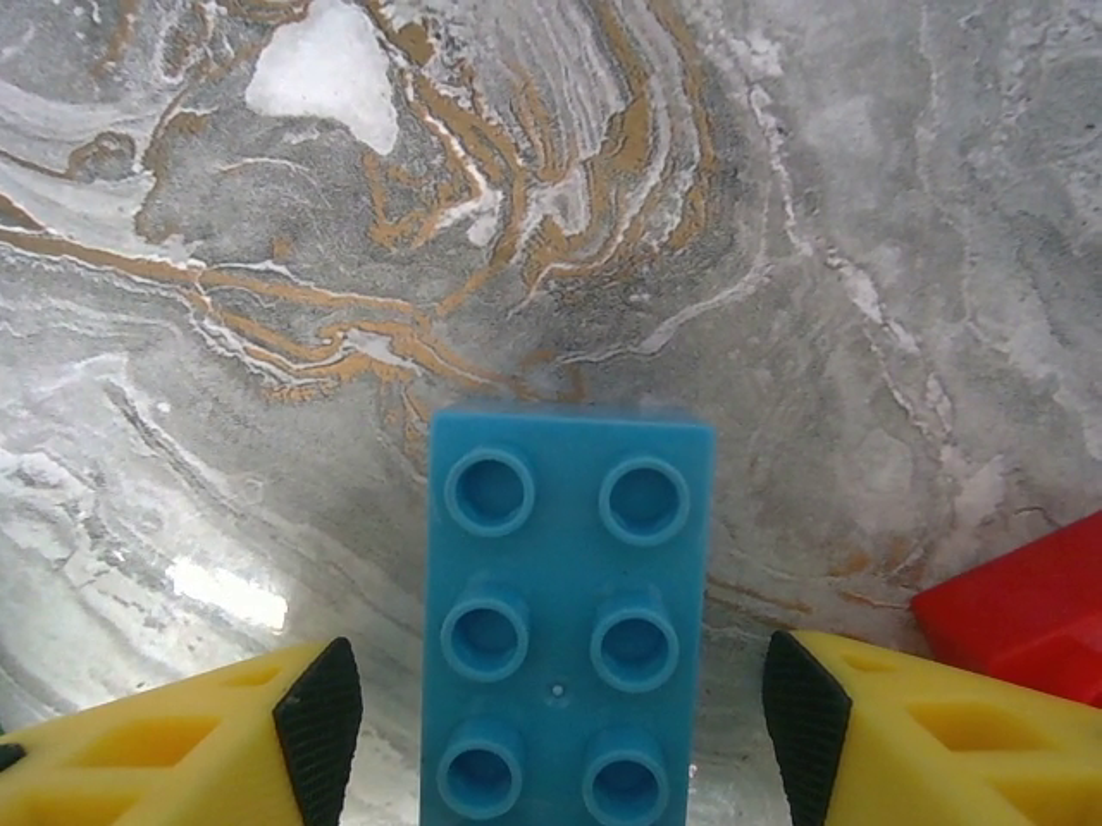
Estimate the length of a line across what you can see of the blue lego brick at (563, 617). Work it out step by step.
Real span ~ 3.1 cm
Edge pixels: (428, 614), (700, 622)
Apparent span = sqrt((700 - 428)**2 + (622 - 614)**2) = 272 px
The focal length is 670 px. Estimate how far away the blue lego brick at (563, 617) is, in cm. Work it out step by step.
Distance from the camera = focal length * real span / apparent span = 670 * 3.1 / 272 = 7.6 cm
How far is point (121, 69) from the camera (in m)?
0.091
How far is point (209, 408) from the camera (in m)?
0.095
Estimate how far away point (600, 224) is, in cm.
9.0
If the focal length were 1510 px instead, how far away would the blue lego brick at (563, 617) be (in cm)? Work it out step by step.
Distance from the camera = focal length * real span / apparent span = 1510 * 3.1 / 272 = 17.2 cm
